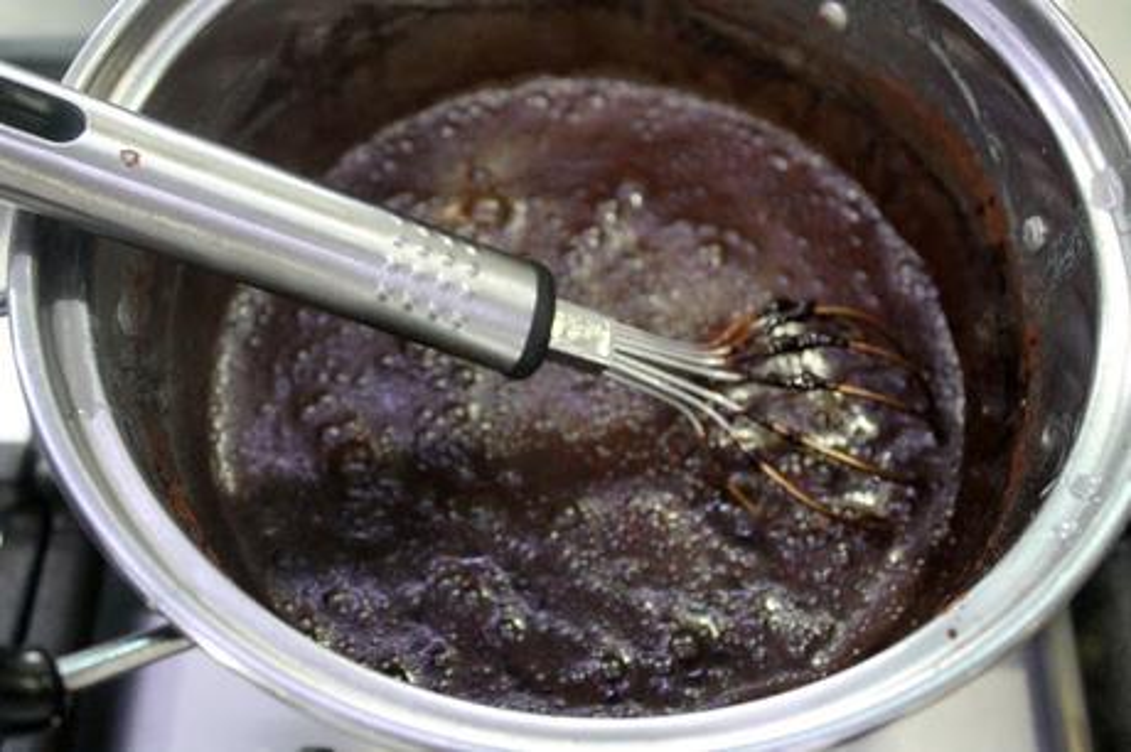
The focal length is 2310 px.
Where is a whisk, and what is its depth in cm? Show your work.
Location: (743, 369)
Edges: (556, 335), (935, 428)
Size in pixels = √((935 - 556)² + (428 - 335)²) = 390 px
Physical size ≈ 10.5 cm
Distance from the camera = focal length × physical size / size in pixels = 2310 × 10.5 / 390 = 62.2 cm
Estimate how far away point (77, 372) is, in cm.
54.4
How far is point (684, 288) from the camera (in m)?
0.65
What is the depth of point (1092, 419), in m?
0.54
